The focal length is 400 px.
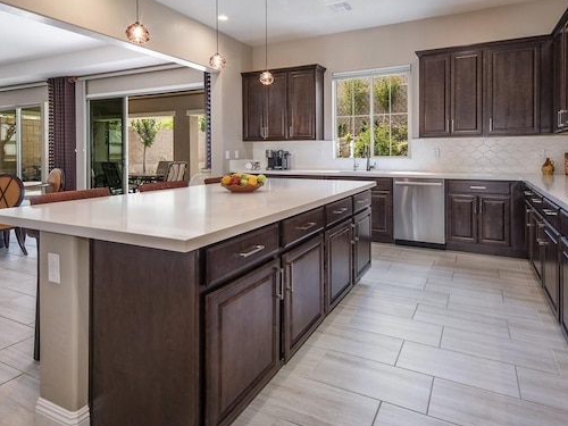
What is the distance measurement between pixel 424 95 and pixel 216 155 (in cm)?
307

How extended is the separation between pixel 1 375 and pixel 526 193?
451 centimetres

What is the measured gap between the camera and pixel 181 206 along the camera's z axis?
214 cm

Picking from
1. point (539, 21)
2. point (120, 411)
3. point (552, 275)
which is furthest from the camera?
point (539, 21)

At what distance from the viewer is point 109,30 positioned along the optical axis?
4190 mm

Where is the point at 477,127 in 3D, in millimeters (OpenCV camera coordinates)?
(2374, -1043, 4716)

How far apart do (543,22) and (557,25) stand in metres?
0.62

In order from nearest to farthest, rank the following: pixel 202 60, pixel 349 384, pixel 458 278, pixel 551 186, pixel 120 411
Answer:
pixel 120 411, pixel 349 384, pixel 551 186, pixel 458 278, pixel 202 60

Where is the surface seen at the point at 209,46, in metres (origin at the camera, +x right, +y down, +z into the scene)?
(-1.03, -2.34, 5.62)

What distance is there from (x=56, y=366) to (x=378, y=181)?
13.5ft

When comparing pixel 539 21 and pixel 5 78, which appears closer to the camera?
pixel 539 21

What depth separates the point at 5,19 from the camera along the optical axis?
552 centimetres

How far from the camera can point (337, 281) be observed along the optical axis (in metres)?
2.94

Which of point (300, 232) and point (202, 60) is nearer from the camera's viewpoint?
point (300, 232)

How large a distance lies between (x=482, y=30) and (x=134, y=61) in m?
5.44

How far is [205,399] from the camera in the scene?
151cm

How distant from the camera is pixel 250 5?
4.85 meters

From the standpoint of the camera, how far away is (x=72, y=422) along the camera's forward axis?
5.65 feet

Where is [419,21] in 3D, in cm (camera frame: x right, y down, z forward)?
(183, -259, 523)

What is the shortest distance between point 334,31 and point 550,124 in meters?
3.15

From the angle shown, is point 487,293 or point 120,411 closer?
point 120,411

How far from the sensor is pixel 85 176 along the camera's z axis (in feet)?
27.6

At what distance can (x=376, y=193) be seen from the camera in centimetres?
509
